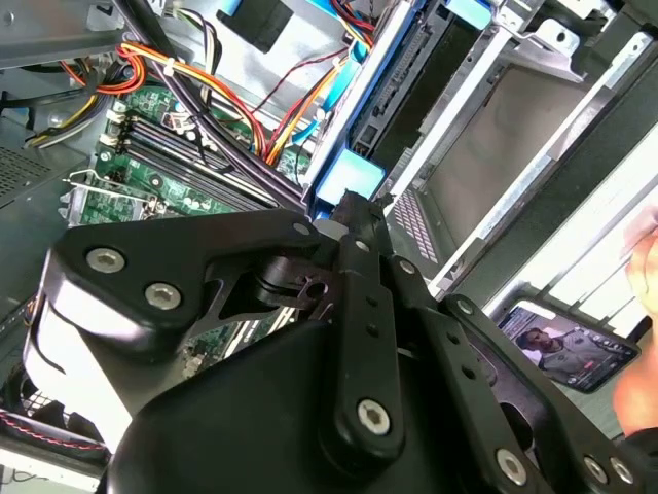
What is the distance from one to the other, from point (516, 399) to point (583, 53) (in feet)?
0.43

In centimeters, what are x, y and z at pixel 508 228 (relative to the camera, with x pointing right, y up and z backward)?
(7.9, 0.7, -17.8)

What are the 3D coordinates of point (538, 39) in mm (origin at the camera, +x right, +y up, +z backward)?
(83, 80, -158)

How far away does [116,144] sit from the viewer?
1.024 ft

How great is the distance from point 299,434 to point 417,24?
15.9cm

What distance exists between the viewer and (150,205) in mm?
349

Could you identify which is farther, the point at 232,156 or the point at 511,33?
the point at 232,156

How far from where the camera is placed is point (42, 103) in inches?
12.02

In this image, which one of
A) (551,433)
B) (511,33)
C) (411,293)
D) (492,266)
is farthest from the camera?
(492,266)

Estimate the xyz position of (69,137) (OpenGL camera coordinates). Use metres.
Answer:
(-0.214, 0.089, -0.334)

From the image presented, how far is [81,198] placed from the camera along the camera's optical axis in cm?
32.8

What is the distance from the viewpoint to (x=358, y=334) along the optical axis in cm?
8.0

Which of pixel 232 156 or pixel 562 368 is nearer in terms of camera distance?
pixel 232 156

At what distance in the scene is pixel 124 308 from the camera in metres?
0.07

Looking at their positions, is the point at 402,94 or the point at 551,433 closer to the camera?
the point at 551,433

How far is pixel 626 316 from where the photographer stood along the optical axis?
1.357ft

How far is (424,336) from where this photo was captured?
95mm

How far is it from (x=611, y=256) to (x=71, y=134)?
48.4 centimetres

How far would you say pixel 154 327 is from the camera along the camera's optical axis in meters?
0.07

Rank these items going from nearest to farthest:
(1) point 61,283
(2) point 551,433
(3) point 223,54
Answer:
(1) point 61,283 < (2) point 551,433 < (3) point 223,54

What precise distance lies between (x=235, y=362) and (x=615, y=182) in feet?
1.27

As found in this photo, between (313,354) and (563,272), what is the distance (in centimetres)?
38.8

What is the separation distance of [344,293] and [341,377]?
0.082 feet
